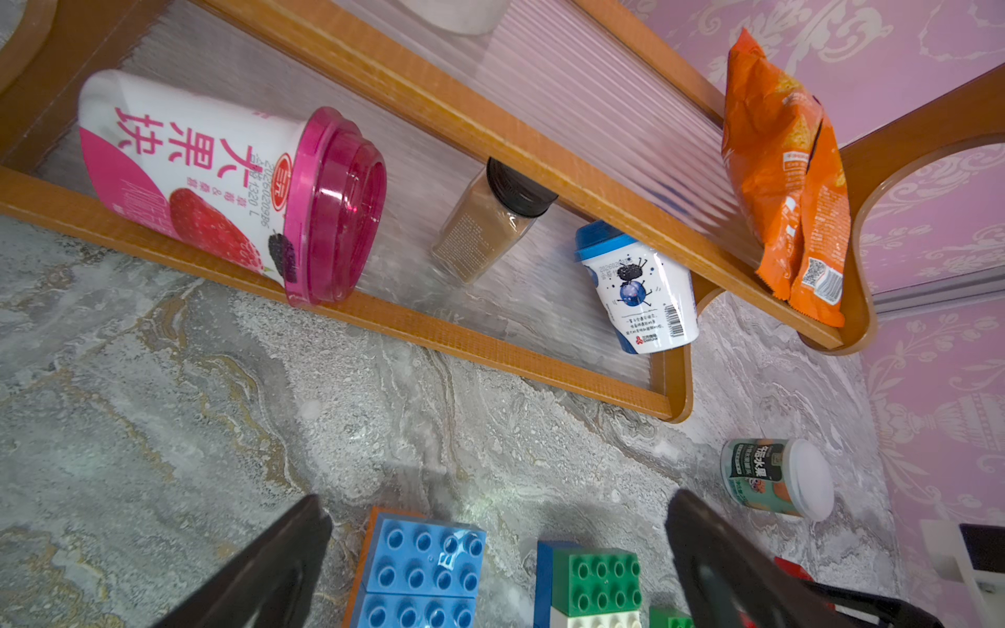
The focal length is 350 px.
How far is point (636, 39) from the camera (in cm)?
21.5
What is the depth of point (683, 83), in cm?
23.1
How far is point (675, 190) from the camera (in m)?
0.204
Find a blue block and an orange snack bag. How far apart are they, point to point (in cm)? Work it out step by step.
Blue block: pixel (424, 559), depth ≈ 19.4 cm
Orange snack bag: pixel (776, 121), depth ≈ 19.8 cm
Difference in the image plane ≈ 30.1 cm
Depth difference = 19.8 - 19.4 = 0.4 cm
Total distance = sqrt(difference in the image plane^2 + depth difference^2) = sqrt(30.1^2 + 0.4^2) = 30.1 cm
